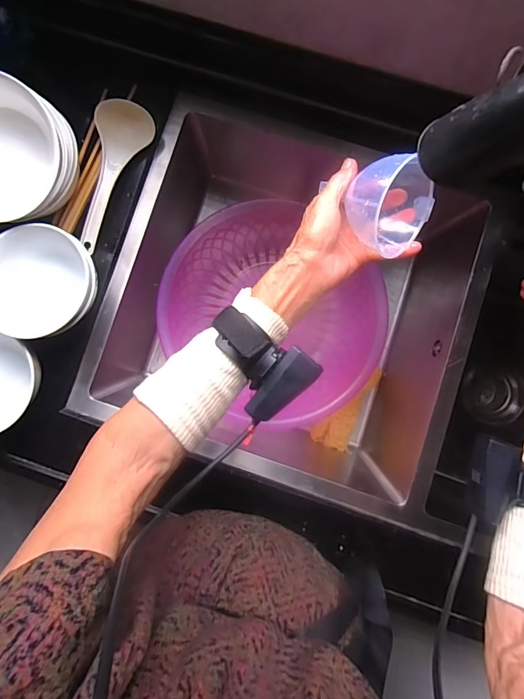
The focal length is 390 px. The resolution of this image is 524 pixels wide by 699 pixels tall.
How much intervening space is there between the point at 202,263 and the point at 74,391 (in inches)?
11.51

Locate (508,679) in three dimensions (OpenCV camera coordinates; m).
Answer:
(0.183, 0.243, 0.338)

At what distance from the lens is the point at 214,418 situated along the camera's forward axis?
340mm

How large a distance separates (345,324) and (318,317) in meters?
0.05

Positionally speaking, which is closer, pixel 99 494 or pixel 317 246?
pixel 99 494

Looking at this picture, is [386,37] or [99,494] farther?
[386,37]

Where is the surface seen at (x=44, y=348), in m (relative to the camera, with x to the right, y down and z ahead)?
(-0.274, -0.004, 0.491)

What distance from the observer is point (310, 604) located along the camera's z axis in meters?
0.40

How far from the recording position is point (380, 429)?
0.71 meters

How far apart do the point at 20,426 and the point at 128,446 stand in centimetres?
29.2

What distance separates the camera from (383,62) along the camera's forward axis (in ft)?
1.30

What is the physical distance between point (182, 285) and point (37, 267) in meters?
0.24

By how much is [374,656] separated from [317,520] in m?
0.14

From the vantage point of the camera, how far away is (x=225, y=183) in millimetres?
710

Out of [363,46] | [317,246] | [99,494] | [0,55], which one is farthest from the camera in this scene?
[0,55]

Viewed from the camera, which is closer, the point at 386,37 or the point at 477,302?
the point at 386,37

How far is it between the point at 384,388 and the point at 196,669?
0.53 metres

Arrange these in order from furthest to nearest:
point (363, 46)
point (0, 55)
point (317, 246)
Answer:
point (0, 55) → point (363, 46) → point (317, 246)

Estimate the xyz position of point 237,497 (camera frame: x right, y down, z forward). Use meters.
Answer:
(-0.032, 0.181, 0.525)

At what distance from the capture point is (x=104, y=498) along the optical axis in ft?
0.90

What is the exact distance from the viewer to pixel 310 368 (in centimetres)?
33.9

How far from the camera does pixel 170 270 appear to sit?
1.969ft

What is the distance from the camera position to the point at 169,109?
1.619 ft
